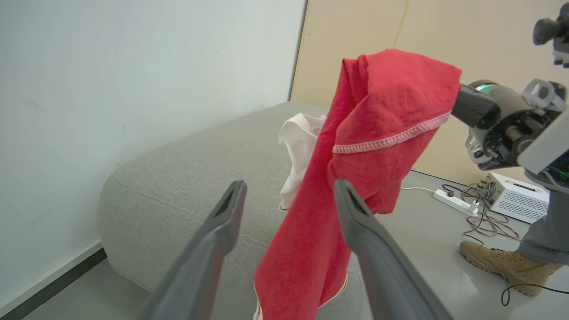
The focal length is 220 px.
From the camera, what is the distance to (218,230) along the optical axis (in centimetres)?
7.6

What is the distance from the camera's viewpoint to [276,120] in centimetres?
76.3

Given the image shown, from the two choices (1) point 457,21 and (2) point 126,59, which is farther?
(1) point 457,21

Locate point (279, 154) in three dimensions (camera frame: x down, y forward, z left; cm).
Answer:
(-3.8, 52.1, 1.1)

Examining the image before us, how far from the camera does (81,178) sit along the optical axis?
0.48 m

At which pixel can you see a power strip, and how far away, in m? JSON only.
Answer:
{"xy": [458, 202], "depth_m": 1.125}

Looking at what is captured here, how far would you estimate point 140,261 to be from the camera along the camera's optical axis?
40.2 centimetres

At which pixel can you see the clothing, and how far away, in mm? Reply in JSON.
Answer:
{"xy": [378, 134], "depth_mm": 141}

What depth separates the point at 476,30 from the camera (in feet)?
3.31

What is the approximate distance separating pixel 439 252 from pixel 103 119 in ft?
3.83

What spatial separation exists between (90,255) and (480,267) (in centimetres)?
126.1

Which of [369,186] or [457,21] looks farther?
[457,21]

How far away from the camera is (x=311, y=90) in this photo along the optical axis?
141.5cm

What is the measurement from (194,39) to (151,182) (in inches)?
19.72

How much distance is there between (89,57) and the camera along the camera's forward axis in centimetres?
42.5

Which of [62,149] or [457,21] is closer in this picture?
[62,149]

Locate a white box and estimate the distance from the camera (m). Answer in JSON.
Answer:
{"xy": [518, 199], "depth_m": 1.055}

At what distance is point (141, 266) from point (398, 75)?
510mm

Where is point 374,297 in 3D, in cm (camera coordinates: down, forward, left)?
(3.9, 6.5, -2.8)

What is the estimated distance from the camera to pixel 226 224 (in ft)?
0.26
